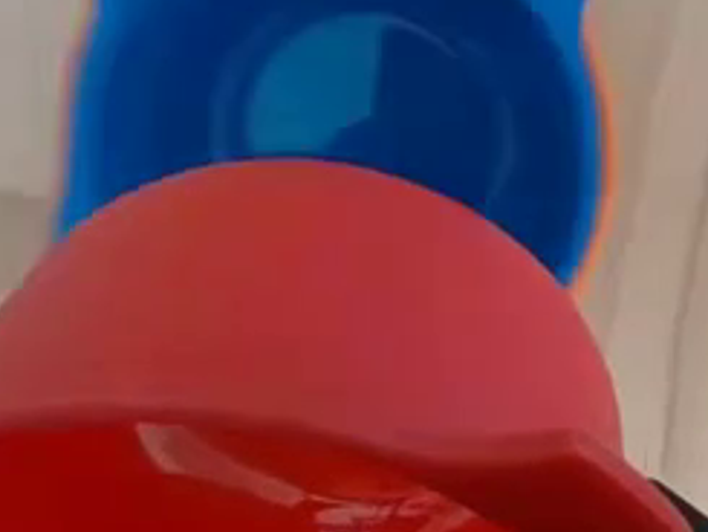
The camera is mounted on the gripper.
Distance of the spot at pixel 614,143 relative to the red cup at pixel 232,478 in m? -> 0.112 metres
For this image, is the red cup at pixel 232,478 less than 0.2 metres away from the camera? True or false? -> true
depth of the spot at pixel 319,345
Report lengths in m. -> 0.078 metres
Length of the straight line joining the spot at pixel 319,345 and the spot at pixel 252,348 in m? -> 0.005 metres
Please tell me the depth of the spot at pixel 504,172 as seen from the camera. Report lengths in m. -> 0.167 metres
